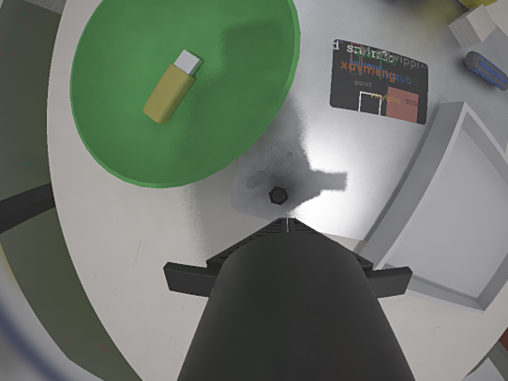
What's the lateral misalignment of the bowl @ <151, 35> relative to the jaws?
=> The horizontal offset in the image from the tool tip to the bowl @ <151, 35> is 108mm to the left.
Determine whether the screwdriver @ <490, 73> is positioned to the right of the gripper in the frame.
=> Yes
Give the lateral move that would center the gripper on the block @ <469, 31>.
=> The lateral move that lines the hand up with the block @ <469, 31> is 163mm to the right.
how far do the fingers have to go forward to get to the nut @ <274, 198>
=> The nut @ <274, 198> lies ahead of the gripper tips, along the gripper axis, by 12mm.
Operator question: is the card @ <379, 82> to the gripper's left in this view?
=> No
